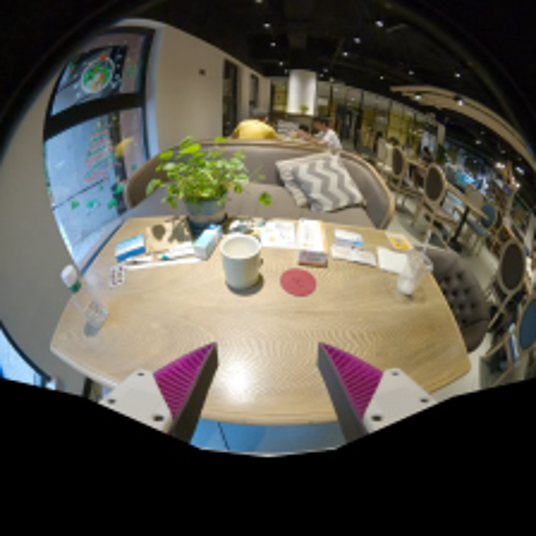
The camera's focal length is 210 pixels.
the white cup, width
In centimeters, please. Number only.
8.6
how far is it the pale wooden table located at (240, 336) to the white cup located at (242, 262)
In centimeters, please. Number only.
14.7
